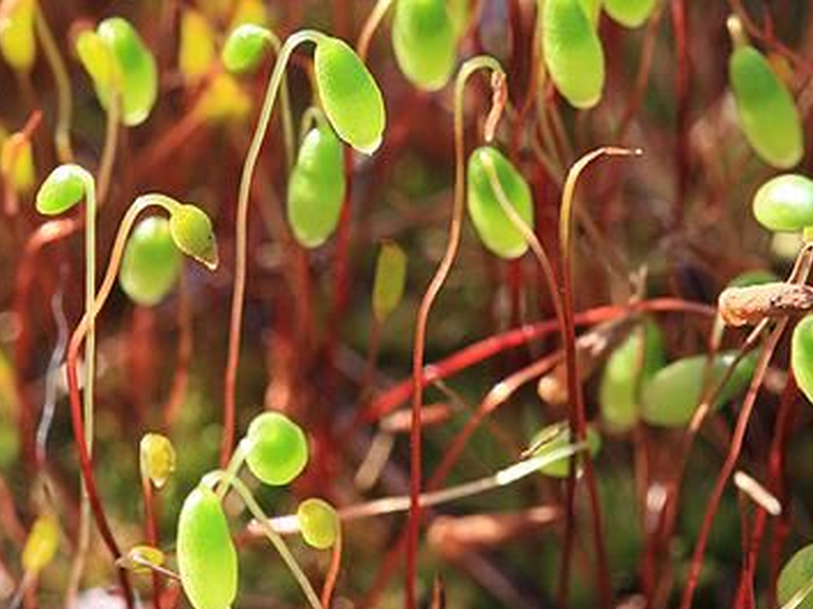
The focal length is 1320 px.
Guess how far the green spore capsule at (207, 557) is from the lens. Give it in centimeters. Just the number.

2.6

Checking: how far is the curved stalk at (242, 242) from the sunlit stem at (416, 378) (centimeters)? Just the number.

0.5

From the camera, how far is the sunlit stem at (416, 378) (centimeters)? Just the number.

3.0

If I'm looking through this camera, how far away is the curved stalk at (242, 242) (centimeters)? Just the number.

2.9

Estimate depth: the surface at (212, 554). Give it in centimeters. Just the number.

2.6

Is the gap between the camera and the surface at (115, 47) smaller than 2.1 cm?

no

